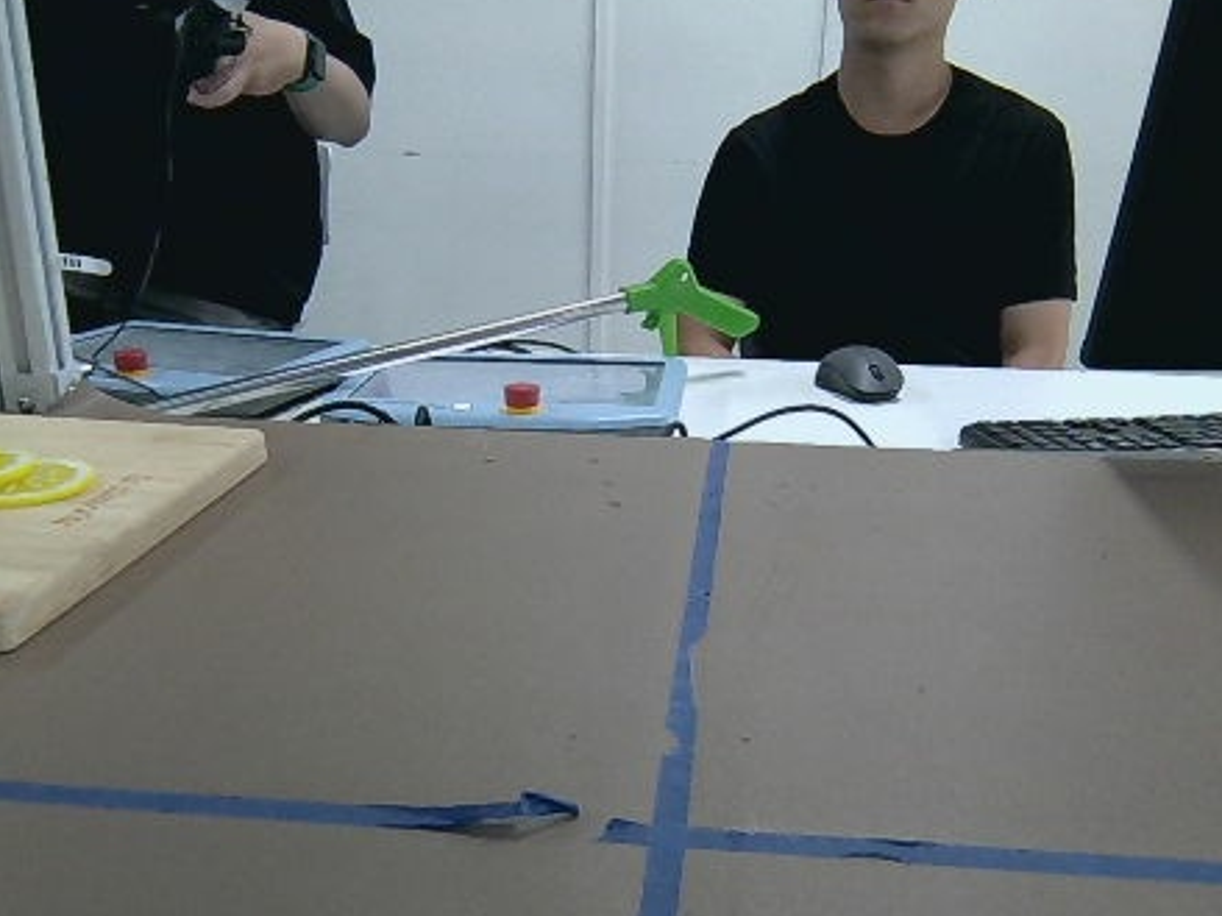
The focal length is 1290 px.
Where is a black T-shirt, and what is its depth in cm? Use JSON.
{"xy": [894, 243], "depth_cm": 159.0}
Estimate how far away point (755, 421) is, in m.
1.144
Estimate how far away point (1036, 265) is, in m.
1.570
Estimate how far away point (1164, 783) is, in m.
0.391
